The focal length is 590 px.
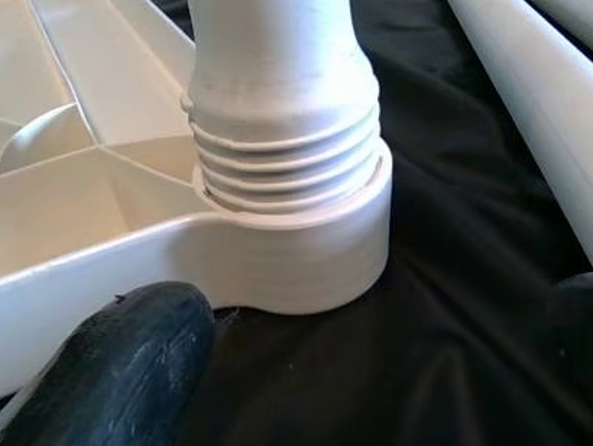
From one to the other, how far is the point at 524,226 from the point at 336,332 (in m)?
0.07

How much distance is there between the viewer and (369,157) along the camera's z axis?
140 millimetres

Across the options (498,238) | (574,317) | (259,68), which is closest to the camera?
(574,317)

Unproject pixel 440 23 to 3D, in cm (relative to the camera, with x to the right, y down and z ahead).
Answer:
(8.5, -11.8, 34.6)

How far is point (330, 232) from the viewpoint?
0.454 feet

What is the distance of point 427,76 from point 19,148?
17.9 centimetres

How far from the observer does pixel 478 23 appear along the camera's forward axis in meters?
0.26

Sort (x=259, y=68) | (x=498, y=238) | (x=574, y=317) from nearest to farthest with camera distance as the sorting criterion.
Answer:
(x=574, y=317) → (x=259, y=68) → (x=498, y=238)

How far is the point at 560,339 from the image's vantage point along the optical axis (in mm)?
93

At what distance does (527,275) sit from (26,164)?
0.478ft

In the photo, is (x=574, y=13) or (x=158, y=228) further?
(x=574, y=13)

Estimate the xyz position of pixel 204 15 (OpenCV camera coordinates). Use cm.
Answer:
(-1.9, -4.2, 12.3)

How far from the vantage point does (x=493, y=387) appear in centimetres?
13.0

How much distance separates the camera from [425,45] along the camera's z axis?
316mm

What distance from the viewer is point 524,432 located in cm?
11.8

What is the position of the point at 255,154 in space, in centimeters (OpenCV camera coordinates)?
(-0.9, -1.5, 12.9)

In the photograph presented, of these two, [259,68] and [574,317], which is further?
[259,68]

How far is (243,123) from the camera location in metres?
0.13

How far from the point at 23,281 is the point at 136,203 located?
0.04 metres

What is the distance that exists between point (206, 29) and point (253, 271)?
0.187 ft

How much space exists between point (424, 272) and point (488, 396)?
46mm

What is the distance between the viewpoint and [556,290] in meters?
0.09
